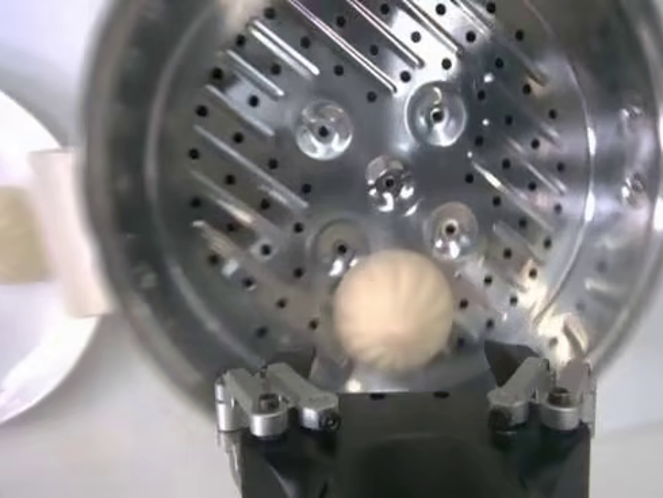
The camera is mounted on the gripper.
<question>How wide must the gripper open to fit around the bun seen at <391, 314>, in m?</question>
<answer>0.073 metres</answer>
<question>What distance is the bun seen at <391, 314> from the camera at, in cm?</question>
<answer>25.3 centimetres</answer>
